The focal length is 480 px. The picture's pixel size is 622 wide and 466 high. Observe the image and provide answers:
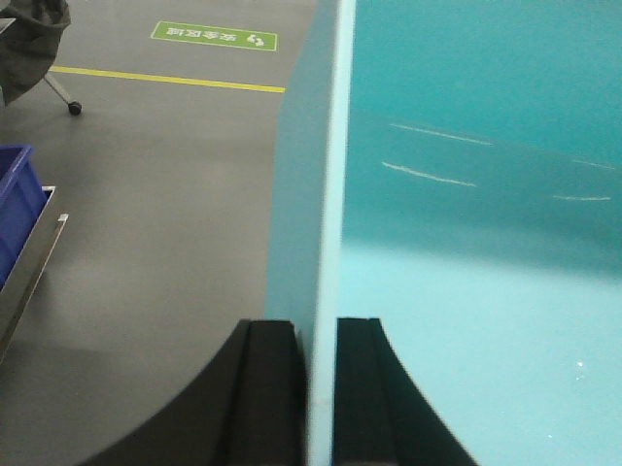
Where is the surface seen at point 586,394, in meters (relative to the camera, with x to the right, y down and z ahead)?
(0.132, 0.084, 0.221)

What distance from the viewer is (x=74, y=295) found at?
1417 millimetres

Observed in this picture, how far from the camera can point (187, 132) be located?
6.306 feet

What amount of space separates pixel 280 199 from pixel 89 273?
142.5 centimetres

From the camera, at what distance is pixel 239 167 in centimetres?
185.3

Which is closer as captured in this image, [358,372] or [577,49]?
[358,372]

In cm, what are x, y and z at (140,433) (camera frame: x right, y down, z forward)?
(-2.4, 3.4, 7.4)

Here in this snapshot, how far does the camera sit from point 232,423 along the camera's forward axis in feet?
0.264

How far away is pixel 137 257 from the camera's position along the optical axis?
151.0 centimetres

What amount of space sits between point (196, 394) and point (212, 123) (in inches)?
77.99

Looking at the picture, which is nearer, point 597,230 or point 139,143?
point 597,230

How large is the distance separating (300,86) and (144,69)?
2.281m

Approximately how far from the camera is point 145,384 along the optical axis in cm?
122.8

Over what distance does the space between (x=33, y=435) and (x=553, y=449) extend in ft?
3.987

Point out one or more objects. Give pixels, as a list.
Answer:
- blue bin (466, 292)

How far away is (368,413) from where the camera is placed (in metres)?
0.081

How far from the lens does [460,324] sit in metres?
0.230
